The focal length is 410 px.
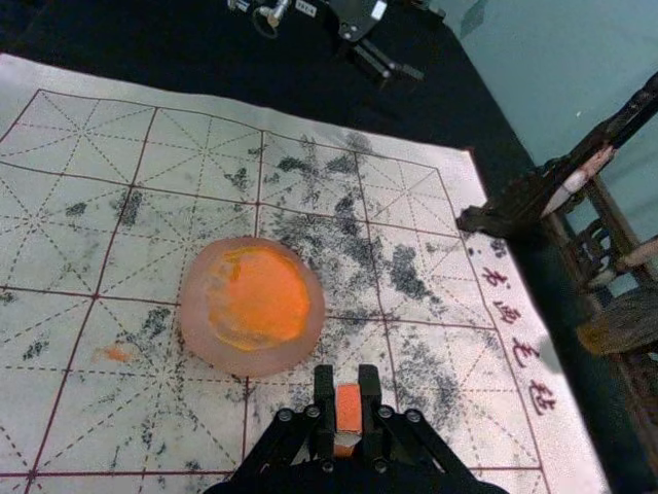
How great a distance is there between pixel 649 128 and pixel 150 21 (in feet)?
1.789

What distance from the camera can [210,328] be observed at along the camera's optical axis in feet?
0.816

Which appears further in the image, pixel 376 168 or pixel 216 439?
pixel 376 168

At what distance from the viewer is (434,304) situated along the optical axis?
1.086 feet

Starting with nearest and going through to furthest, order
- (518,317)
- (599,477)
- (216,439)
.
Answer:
(216,439), (599,477), (518,317)

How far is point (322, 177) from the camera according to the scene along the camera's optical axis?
386 millimetres

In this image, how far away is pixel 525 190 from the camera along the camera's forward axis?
0.361m

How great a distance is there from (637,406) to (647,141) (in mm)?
278

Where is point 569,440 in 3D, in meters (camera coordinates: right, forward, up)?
(0.172, 0.284, -0.137)

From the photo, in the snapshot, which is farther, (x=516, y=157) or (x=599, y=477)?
(x=516, y=157)

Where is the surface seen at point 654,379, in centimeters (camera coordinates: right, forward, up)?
(20.2, 24.8, -8.1)

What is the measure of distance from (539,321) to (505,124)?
0.330m

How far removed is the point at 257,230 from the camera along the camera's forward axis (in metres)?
0.325

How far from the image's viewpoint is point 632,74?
416mm

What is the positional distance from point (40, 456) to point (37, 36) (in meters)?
0.391

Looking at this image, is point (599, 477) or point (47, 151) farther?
point (47, 151)

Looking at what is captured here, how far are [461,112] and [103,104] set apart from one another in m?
0.433

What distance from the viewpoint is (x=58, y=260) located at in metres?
0.260

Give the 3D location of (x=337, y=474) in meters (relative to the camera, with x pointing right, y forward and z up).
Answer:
(0.003, 0.105, -0.060)

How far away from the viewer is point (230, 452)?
0.731ft

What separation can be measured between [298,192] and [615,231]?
0.246 metres

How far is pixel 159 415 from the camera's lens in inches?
8.82

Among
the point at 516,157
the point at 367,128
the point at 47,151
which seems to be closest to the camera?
the point at 47,151
